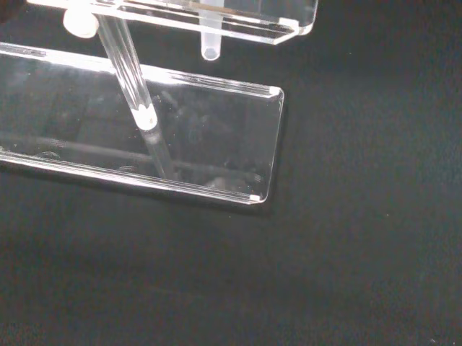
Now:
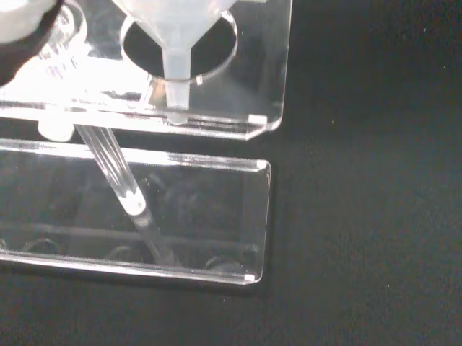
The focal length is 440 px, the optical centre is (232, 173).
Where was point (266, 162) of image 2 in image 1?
[279, 89]
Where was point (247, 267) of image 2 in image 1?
[253, 188]
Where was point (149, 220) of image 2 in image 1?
[158, 136]
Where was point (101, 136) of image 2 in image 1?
[120, 42]
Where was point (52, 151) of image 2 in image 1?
[64, 61]
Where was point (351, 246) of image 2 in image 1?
[355, 176]
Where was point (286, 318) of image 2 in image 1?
[287, 238]
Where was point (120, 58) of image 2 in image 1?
out of view
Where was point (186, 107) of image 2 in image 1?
[219, 5]
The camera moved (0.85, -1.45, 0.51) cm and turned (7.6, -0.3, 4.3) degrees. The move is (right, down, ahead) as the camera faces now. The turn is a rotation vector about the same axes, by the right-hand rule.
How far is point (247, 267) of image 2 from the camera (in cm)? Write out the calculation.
Match in image 1: (253, 188)
Lens distortion: small
Corrected for the turn = (253, 188) rotated by (-7.6, 0.3, -4.3) degrees = (259, 245)
Shift in y = 245 - 267 = -22 px
Pixels from centre = 245 - 173 = 72 px
Depth = (focal length * move down - pixels from centre * move ahead) / shift = (440 * (-1.45) - 72 * 0.51) / (-22) = (-638 - 36.72) / (-22) = -674.72 / (-22) = 30.7 cm
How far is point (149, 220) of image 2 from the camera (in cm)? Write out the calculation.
Match in image 1: (158, 136)
Lens distortion: small
Corrected for the turn = (158, 136) rotated by (-7.6, 0.3, -4.3) degrees = (160, 200)
Shift in y = 200 - 220 = -20 px
Pixels from centre = 200 - 173 = 27 px
Depth = (focal length * move down - pixels from centre * move ahead) / shift = (440 * (-1.45) - 27 * 0.51) / (-20) = (-638 - 13.77) / (-20) = -651.77 / (-20) = 32.6 cm
